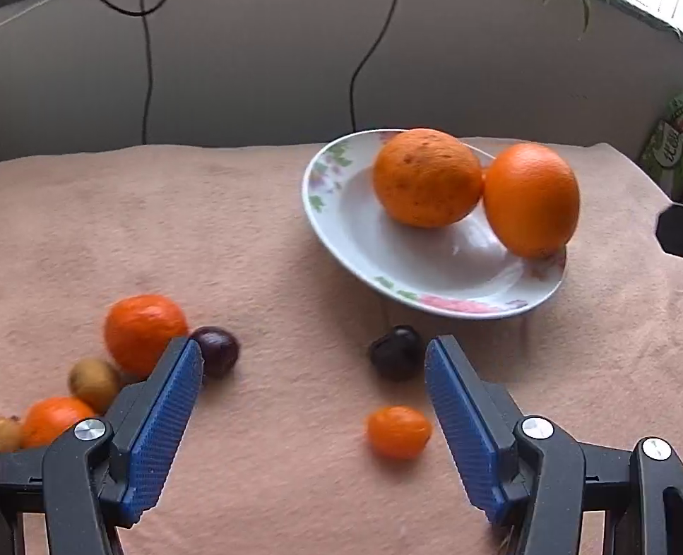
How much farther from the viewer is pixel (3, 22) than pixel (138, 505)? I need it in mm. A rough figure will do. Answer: 216
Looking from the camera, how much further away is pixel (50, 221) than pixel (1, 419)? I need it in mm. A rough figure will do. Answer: 104
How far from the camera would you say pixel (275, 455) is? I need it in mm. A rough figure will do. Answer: 177
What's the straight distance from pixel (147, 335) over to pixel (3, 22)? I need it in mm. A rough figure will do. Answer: 393
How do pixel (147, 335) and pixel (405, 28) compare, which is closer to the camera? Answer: pixel (147, 335)
